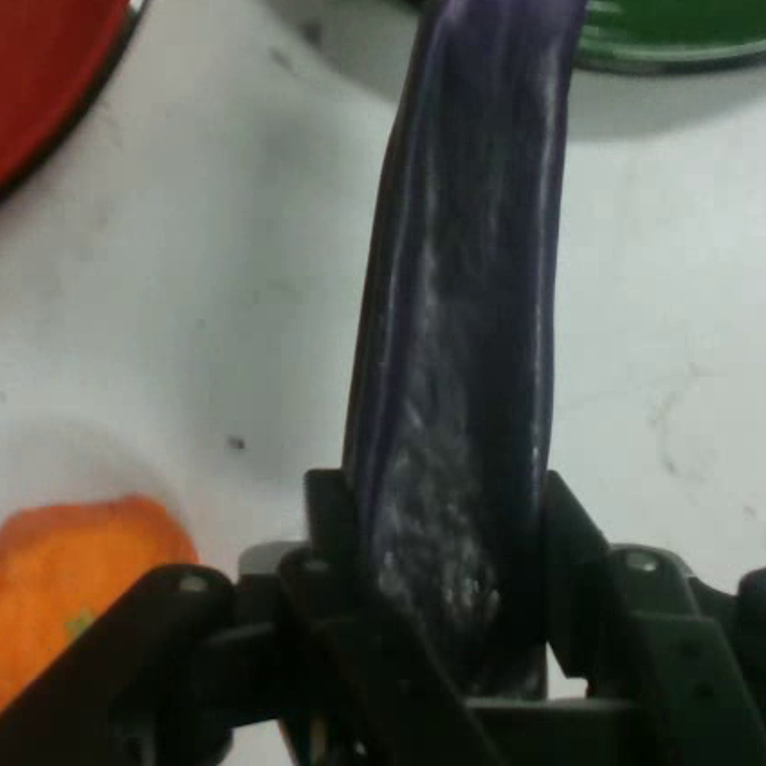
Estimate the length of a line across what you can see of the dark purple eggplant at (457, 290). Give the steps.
True size ≈ 3.0 cm
Edges: (367, 283), (552, 298)
Size in the image = √((552 − 367)² + (298 − 283)²) = 186 px
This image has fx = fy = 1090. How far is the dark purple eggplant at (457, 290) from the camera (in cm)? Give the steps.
Depth = focal length × true size ÷ size in the image = 1090 × 3.0 ÷ 186 = 17.6 cm
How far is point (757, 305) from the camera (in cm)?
30.1
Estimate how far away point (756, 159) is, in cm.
30.6
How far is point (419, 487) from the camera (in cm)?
16.9
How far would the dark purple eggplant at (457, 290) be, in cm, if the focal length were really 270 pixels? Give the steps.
Depth = focal length × true size ÷ size in the image = 270 × 3.0 ÷ 186 = 4.4 cm
